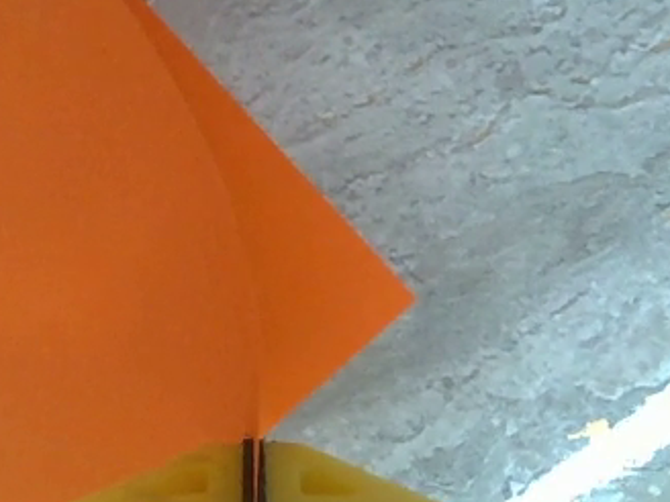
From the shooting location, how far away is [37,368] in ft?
0.453

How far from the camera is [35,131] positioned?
0.137 meters

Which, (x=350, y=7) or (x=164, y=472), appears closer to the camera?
(x=164, y=472)

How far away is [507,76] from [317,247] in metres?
0.045

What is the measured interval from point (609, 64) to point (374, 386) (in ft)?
0.227

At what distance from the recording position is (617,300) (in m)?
0.144

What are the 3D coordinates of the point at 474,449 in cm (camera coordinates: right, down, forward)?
(2.4, 3.4, 14.5)

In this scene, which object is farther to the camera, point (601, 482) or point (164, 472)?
point (601, 482)

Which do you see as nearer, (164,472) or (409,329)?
(164,472)

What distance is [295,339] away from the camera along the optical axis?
0.469ft

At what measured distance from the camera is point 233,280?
141 millimetres

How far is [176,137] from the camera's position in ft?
0.457

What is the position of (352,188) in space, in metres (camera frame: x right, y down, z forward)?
(0.003, -0.011, 0.143)

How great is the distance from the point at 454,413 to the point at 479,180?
4.1cm

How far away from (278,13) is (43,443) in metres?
0.087

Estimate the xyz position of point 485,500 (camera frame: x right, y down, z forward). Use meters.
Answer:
(0.025, 0.043, 0.146)

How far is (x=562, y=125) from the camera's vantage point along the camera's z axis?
0.469 feet

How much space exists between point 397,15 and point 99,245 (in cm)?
6.7

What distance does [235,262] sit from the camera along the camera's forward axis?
141mm

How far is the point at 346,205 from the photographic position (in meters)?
0.143
